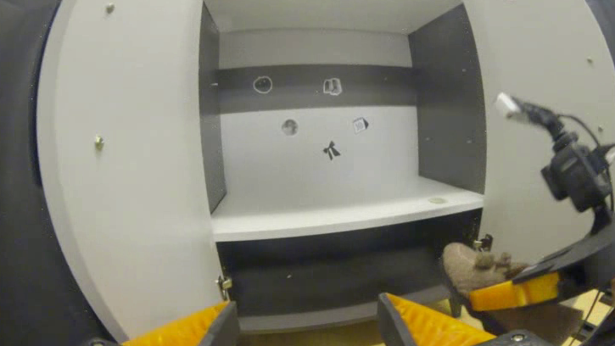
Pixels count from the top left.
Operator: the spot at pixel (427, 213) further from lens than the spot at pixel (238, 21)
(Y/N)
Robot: N.
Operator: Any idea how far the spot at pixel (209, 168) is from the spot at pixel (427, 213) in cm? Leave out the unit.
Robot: 38.3
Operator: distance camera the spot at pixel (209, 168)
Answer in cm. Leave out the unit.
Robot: 46.4
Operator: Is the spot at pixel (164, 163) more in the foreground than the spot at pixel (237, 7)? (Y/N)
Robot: Y.
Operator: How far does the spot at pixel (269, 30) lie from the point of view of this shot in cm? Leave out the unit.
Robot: 55.4
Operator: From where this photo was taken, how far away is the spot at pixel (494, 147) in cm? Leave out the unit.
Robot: 39.6
